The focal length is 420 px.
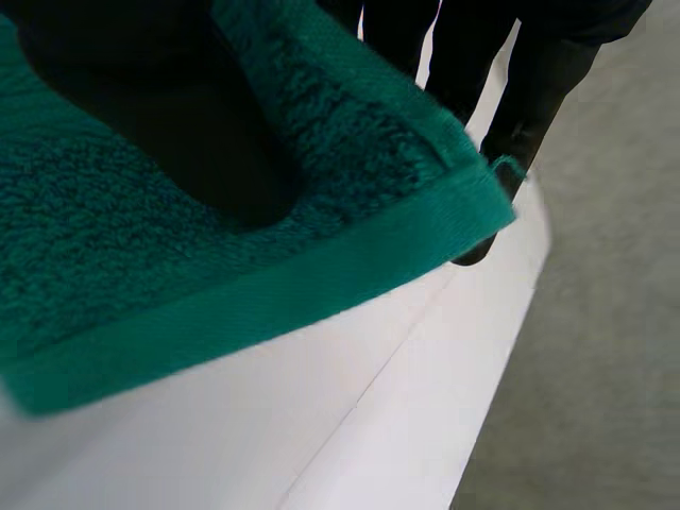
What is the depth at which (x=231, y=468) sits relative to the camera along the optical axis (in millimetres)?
184

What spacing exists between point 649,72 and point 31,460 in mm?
701

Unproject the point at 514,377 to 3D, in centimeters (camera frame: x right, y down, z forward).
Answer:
(36.3, 25.7, 84.8)

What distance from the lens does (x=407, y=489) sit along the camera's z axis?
0.897 feet

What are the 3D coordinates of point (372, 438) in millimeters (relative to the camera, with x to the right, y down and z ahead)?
(22, 115, 257)

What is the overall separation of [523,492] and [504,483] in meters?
0.044

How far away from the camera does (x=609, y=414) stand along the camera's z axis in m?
0.765

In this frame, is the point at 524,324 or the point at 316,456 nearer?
the point at 316,456

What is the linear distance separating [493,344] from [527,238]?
218 mm

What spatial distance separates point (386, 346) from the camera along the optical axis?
284mm

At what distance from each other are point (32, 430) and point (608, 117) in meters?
0.690

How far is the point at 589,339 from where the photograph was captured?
72.4cm

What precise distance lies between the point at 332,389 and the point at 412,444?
91 mm

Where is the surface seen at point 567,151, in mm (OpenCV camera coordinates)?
(344, -149, 618)

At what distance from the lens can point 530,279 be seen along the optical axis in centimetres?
54.5

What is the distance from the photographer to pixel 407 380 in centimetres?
29.4

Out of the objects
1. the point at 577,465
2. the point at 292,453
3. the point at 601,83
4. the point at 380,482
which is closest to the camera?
the point at 292,453

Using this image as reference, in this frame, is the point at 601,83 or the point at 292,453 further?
the point at 601,83

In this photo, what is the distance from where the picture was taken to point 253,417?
7.76 inches

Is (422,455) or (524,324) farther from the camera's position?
(524,324)

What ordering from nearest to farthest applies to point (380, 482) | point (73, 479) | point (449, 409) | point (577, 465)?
point (73, 479), point (380, 482), point (449, 409), point (577, 465)

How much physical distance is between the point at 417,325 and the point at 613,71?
48.3 centimetres

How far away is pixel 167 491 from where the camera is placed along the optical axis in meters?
0.163
